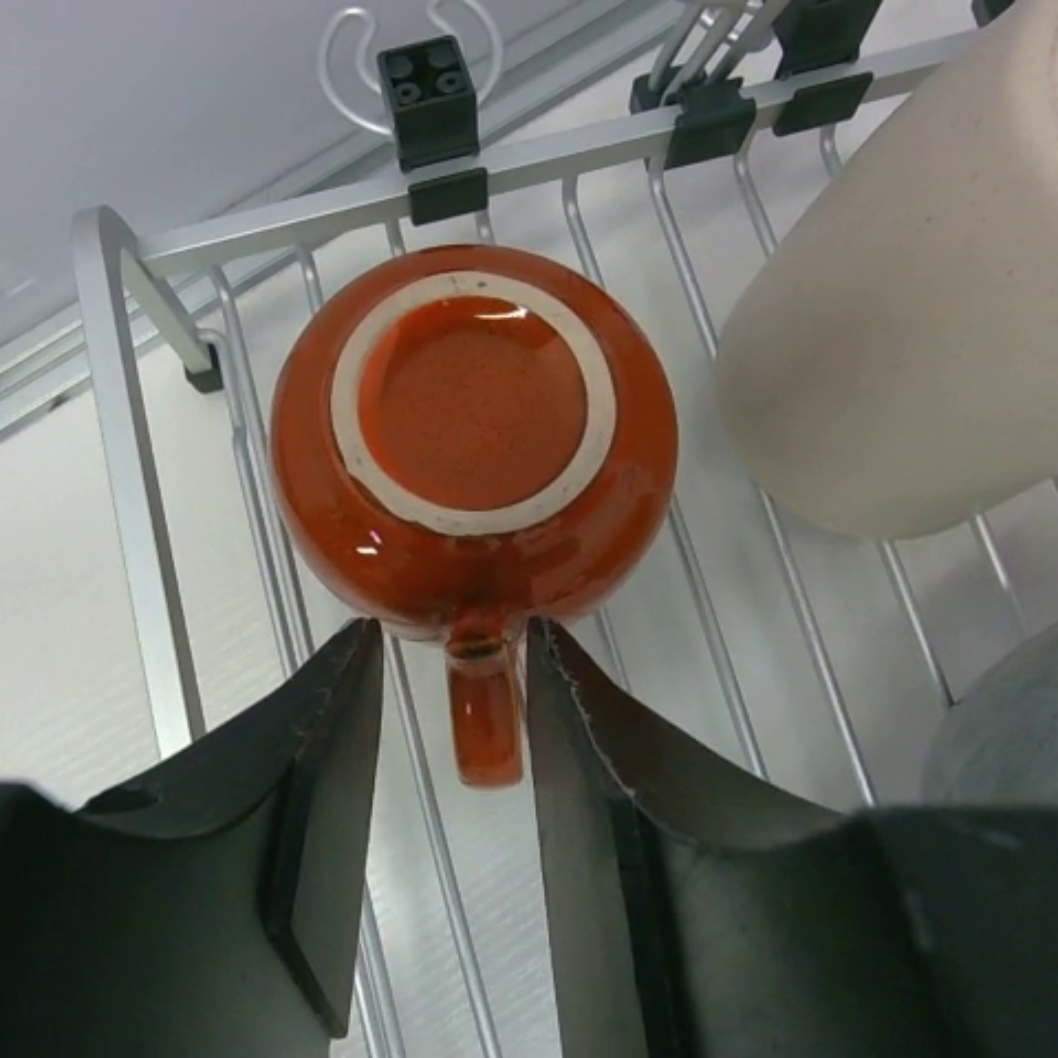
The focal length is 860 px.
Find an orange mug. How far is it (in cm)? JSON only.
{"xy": [474, 430], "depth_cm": 15.3}
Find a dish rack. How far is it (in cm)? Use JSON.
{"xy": [137, 263], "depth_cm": 20.0}
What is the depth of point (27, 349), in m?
0.289
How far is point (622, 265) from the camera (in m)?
0.272
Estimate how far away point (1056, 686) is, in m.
0.146
